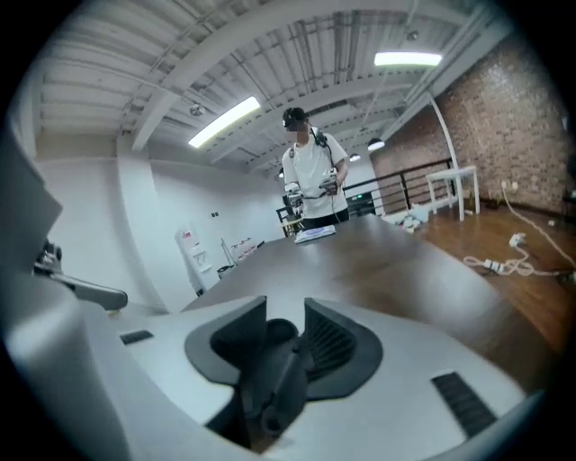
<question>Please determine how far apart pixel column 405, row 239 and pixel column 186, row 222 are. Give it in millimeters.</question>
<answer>Straight line: 3003 millimeters.</answer>
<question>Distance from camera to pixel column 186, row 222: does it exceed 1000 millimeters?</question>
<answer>yes</answer>
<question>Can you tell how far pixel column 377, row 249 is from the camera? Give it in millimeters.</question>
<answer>It's 377 millimeters away.</answer>
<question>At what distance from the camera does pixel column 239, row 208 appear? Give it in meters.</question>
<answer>It's roughly 3.844 meters from the lens.</answer>
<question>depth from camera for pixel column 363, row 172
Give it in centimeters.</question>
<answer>Pixel column 363, row 172 sits about 538.4 centimeters away.</answer>
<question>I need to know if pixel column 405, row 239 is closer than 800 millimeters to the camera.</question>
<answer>yes</answer>
